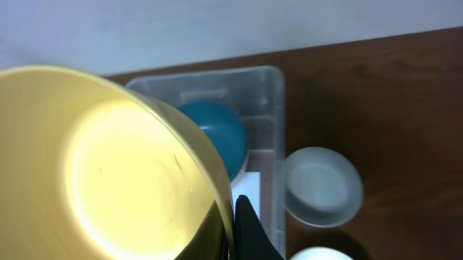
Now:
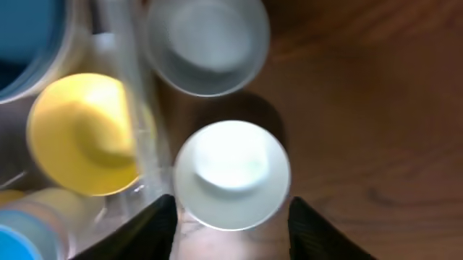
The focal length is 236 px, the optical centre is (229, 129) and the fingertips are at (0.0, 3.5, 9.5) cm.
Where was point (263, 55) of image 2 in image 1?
[358, 205]
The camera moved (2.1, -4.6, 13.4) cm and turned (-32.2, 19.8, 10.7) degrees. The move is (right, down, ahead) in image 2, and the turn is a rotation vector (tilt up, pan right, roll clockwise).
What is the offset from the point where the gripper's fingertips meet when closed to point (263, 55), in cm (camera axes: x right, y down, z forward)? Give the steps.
In image 1: (358, 205)
Lens distortion: small
Without the rotation = (358, 205) rotated by (32.2, -19.8, -10.7) degrees = (263, 52)
Shift in y = 52 - 55 = -3 px, too small to triangulate
Depth by eye ≈ 26.8 cm
Right of the camera = (x - centre x) · depth / focal length = (263 - 229) · 26.8 / 236 = 3.9 cm
Down from the camera = (y - centre y) · depth / focal length = (55 - 129) · 26.8 / 236 = -8.4 cm
From the fingertips = (right, down, depth) - fingertips = (3.9, -8.4, 26.8) - (0.0, 3.5, 9.5) = (3.9, -11.9, 17.3) cm
If I closed now, would that point be between the fingertips? no
